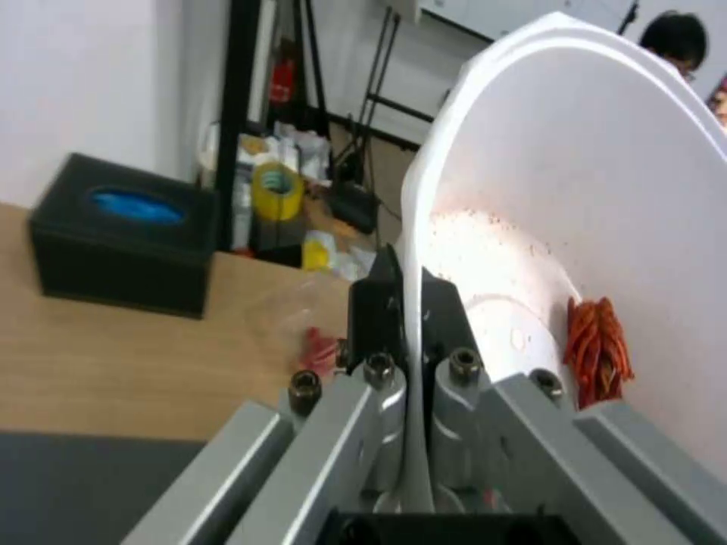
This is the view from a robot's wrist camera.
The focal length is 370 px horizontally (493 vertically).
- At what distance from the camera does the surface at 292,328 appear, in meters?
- The camera is 0.595 m from the surface at 292,328.
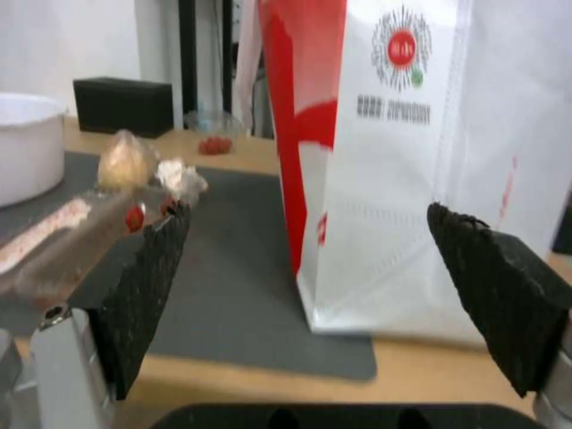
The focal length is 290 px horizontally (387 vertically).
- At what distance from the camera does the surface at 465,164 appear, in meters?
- The camera is 0.233 m from the surface at 465,164.
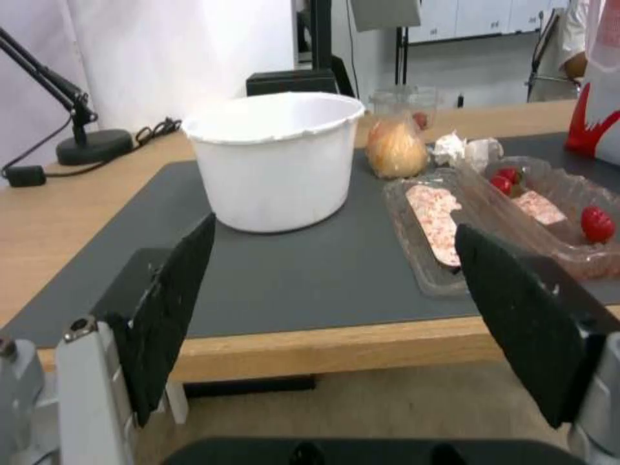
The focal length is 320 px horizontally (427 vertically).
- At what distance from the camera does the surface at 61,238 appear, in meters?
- The camera is 0.398 m from the surface at 61,238.
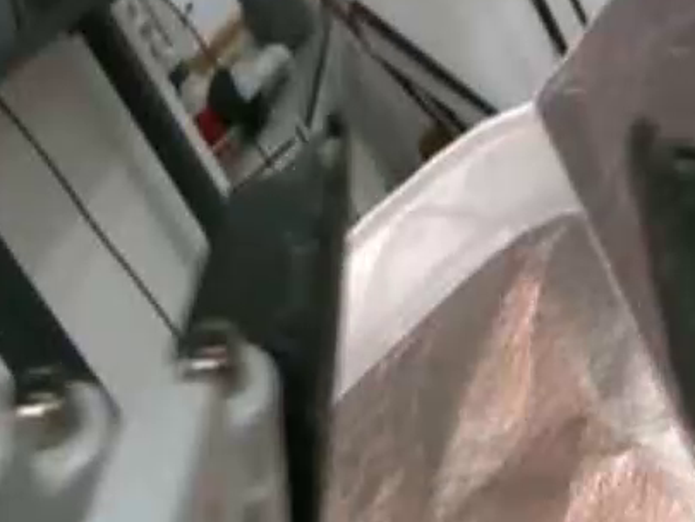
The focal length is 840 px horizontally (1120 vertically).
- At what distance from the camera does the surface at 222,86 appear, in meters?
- The camera is 1.940 m from the surface at 222,86.
